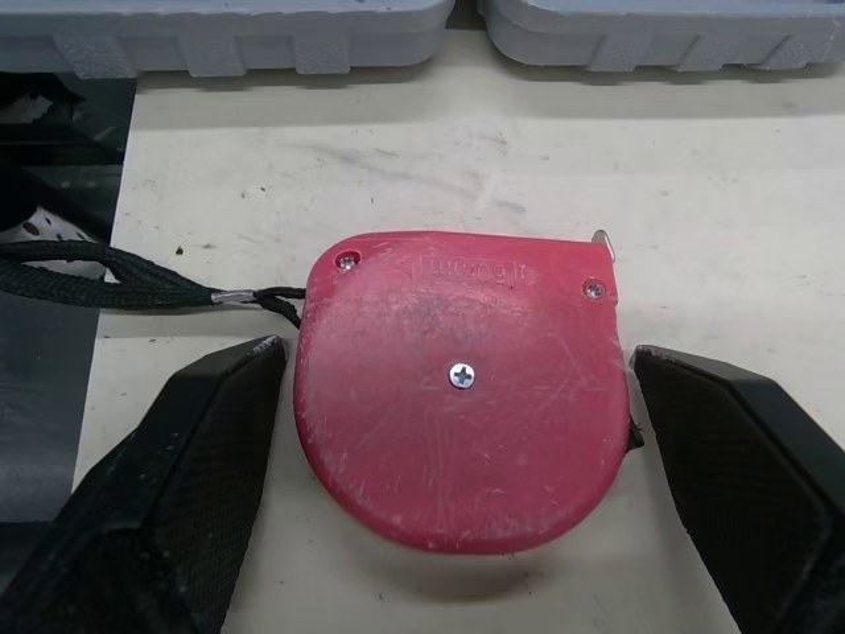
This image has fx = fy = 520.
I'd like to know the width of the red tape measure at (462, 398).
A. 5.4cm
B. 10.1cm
A
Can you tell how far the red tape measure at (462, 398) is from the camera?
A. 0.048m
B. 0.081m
B
